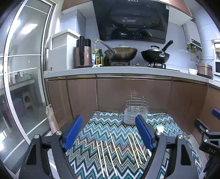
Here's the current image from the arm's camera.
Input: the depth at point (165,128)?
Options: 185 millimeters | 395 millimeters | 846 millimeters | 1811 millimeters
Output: 395 millimeters
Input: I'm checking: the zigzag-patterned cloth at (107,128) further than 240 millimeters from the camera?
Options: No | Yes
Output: Yes
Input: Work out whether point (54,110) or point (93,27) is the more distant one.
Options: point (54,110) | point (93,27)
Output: point (93,27)
